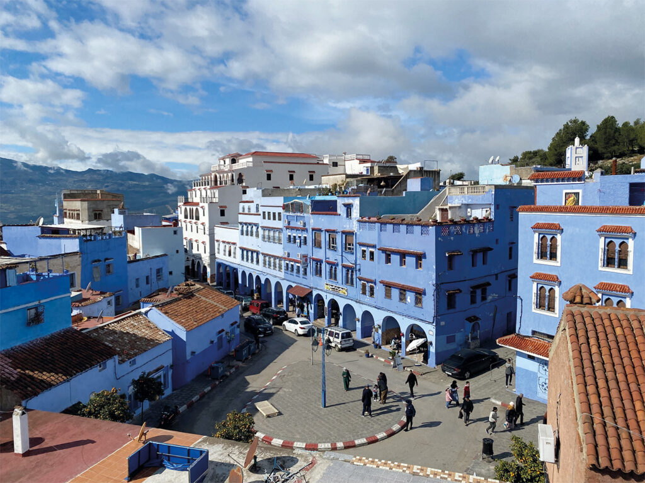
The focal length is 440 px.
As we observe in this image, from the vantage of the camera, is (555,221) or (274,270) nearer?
(555,221)

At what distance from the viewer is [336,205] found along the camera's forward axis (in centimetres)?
3747

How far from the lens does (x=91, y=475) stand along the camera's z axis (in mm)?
10602

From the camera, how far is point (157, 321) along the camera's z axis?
2645 cm

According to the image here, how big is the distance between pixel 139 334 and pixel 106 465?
1380 centimetres

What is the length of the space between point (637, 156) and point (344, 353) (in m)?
54.2

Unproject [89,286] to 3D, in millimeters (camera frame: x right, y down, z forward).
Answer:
(-17349, 3348, 32719)

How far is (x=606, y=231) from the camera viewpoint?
2011 cm

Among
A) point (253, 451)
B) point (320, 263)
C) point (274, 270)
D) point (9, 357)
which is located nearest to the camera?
point (253, 451)

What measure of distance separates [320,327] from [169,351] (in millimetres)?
14918

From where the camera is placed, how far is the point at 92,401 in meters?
16.5

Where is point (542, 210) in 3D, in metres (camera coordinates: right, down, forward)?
(11.29, -1.60, 22.64)

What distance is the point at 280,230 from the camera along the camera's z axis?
44219 millimetres

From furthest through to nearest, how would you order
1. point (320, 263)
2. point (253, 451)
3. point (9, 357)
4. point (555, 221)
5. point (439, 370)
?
1. point (320, 263)
2. point (439, 370)
3. point (555, 221)
4. point (9, 357)
5. point (253, 451)

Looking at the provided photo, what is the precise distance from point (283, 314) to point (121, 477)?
29.3 m

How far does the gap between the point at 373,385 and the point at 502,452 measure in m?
7.96

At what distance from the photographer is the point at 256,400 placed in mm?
23156

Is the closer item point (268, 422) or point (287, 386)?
point (268, 422)

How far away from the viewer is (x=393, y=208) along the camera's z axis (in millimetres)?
35938

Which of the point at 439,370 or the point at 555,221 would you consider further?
the point at 439,370

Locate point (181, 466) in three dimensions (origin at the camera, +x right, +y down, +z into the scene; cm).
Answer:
(-352, 562, 1095)

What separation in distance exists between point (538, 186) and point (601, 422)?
1935cm

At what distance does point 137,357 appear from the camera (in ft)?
72.3
